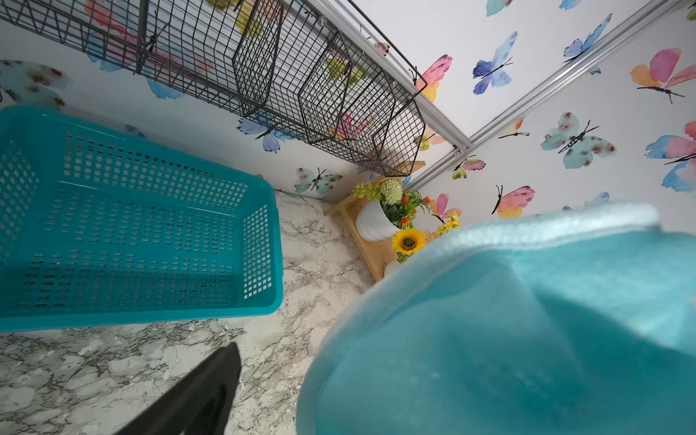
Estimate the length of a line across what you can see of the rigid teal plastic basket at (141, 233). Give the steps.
Real size: about 25.7 cm
Opposite edges: (141, 139), (141, 322)
Size in pixels = 322 - 139 = 183 px
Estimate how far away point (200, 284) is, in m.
0.44
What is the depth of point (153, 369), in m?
0.36
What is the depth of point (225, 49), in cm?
37.8
